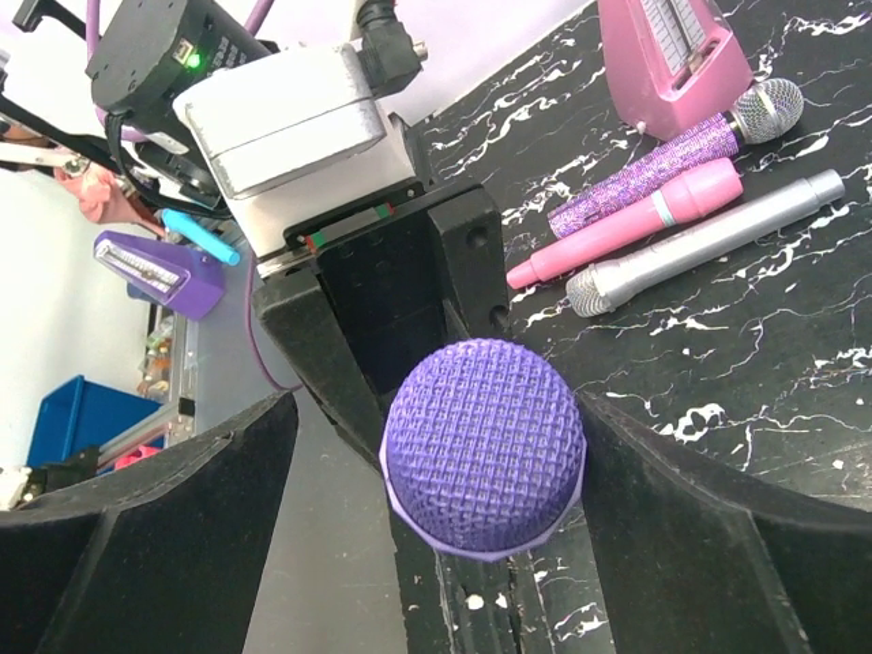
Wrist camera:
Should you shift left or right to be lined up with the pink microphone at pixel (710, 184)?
Right.

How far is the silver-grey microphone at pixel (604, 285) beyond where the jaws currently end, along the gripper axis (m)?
Approximately 0.268 meters.

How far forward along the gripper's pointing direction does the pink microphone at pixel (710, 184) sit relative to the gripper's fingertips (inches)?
Approximately 12.6 inches.

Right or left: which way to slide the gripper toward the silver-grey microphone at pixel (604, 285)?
Right.

